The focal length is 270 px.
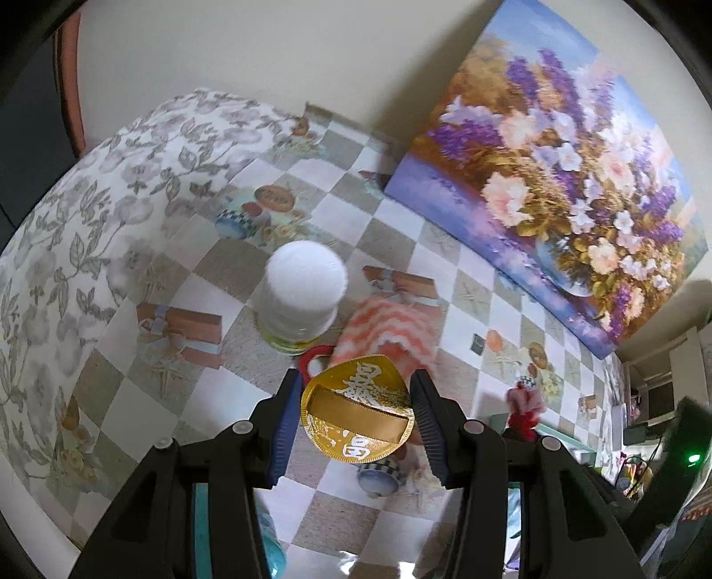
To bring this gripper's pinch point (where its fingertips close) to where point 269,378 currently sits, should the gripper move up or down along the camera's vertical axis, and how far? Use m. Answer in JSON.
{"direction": "down", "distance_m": 0.029}

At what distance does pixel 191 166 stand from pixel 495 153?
408 millimetres

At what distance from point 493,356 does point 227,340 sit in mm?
310

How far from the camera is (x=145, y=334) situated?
0.656ft

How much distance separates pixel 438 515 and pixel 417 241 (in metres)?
0.337

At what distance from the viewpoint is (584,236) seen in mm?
299

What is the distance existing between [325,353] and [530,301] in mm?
358

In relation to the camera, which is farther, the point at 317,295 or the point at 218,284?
the point at 218,284

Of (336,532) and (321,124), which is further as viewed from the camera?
(321,124)

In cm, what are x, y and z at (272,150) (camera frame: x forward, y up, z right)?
(34.3, 22.9, -12.1)

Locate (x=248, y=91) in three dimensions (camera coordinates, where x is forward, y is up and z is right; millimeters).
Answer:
(380, 419, -208)

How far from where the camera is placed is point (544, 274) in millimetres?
365

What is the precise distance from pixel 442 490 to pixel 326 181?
0.405m

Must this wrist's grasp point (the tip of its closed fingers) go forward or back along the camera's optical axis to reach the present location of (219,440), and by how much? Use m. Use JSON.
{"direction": "back", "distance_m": 0.065}

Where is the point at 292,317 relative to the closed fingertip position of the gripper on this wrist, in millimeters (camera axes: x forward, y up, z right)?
(34, 28, -38)

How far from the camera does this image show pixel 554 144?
24.0 cm

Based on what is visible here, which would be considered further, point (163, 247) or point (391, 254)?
point (391, 254)

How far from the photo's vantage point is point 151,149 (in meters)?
0.278

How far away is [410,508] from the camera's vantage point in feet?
0.697

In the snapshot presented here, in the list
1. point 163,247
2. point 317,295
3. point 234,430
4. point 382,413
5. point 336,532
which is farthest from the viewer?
point 163,247

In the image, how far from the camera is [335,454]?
0.110 metres

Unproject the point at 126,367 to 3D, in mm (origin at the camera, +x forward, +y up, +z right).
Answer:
(181, -57, -210)

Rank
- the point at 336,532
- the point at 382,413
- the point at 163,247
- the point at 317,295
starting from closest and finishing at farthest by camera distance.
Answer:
the point at 382,413 → the point at 317,295 → the point at 336,532 → the point at 163,247

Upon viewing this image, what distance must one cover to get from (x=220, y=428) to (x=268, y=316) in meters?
0.114

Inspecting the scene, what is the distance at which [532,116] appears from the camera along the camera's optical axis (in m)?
0.229

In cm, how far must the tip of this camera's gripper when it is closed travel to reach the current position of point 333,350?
11.6

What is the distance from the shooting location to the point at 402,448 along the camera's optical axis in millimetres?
237
